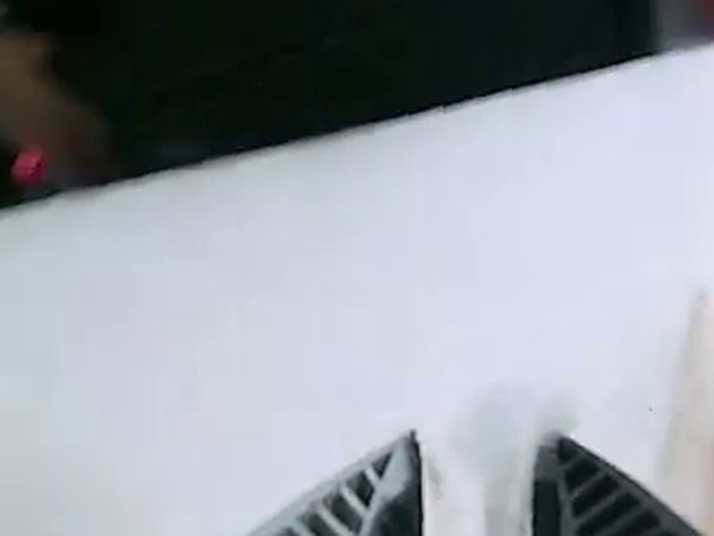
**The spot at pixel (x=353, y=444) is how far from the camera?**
14.0 in

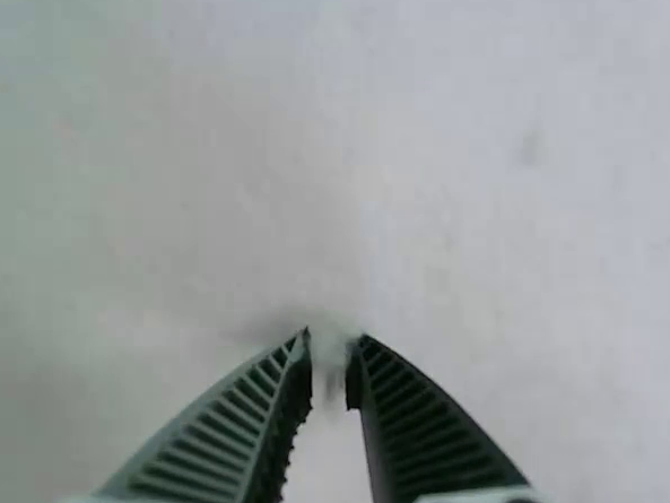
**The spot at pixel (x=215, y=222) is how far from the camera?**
4.9 in

